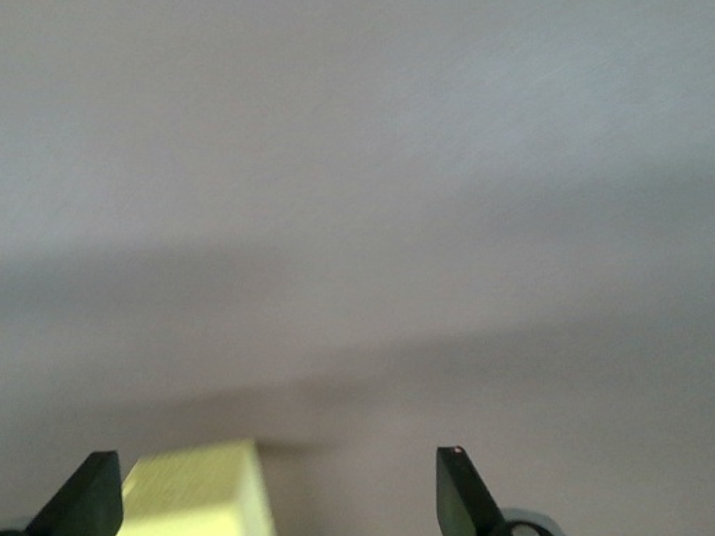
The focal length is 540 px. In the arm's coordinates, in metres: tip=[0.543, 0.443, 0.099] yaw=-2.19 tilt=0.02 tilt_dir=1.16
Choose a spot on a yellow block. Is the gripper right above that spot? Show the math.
Yellow block: at (196, 532)
Where the gripper would land: (296, 356)
Offset right in the image: about -0.037 m
Offset up in the image: about -0.051 m
Image right, in the arm's axes = (cos(yaw), sin(yaw)) = (cos(-2.19), sin(-2.19)) = (-0.580, -0.814)
Image up, in the arm's axes = (-sin(yaw), cos(yaw)) = (0.814, -0.580)
Move = offset right * image right + offset up * image up = -0.037 * (-0.580, -0.814) + (-0.051) * (0.814, -0.580) = (-0.020, 0.060) m
Goal = tip + move = (0.543, 0.443) + (-0.020, 0.060) = (0.523, 0.503) m
Length of the move = sqrt((-0.020)^2 + 0.060^2) = 0.063 m
Lined up (within 0.02 m)? 0.063 >= 0.02, so no
